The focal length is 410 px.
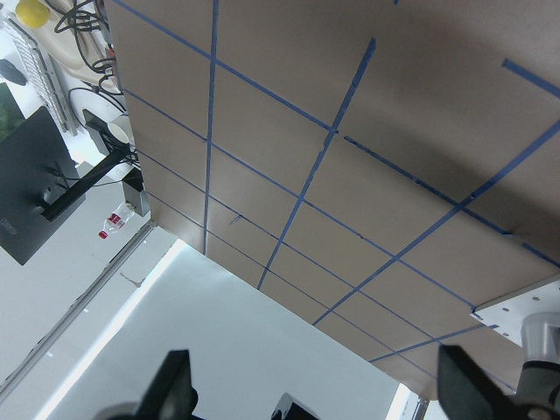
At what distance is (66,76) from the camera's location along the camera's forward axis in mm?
1221

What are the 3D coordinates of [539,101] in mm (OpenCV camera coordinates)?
(294, -125, 463)

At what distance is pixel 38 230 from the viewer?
1.344 m

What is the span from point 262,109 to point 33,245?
3.490ft

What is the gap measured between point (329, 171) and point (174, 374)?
2.160 feet

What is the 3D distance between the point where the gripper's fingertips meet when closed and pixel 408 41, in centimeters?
44.5

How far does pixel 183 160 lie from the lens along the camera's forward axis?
1.037 meters

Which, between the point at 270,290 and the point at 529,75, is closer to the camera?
the point at 529,75

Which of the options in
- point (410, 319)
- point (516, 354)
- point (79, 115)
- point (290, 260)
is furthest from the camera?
point (79, 115)

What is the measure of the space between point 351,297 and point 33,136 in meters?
0.989

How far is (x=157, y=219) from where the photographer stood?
151.2cm

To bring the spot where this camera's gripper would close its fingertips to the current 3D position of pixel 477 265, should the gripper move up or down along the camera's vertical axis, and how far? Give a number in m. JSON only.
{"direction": "down", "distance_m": 0.044}

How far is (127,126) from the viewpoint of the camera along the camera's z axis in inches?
43.42

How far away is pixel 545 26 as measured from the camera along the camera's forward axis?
1.326 ft

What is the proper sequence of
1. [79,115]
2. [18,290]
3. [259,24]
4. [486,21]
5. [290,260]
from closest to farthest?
1. [486,21]
2. [259,24]
3. [290,260]
4. [79,115]
5. [18,290]

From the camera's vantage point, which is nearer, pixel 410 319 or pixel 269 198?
pixel 269 198

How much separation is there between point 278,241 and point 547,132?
28.61 inches

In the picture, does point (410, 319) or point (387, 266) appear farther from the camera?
point (410, 319)

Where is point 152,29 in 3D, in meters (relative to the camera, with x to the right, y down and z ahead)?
(-0.228, -0.319, 0.717)

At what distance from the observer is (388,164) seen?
2.191ft

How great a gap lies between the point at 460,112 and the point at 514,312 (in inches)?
17.97

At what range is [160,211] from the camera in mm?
1422

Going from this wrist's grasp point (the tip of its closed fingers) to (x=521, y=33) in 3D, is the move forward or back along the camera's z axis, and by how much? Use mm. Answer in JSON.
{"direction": "forward", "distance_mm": 261}

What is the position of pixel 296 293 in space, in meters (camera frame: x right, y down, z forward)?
(0.047, 0.273, 1.332)

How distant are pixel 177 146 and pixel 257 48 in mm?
445

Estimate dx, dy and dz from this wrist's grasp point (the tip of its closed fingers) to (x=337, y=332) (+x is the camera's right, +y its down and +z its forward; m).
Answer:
(0.180, 0.365, 1.250)

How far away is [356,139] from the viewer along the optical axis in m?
0.663
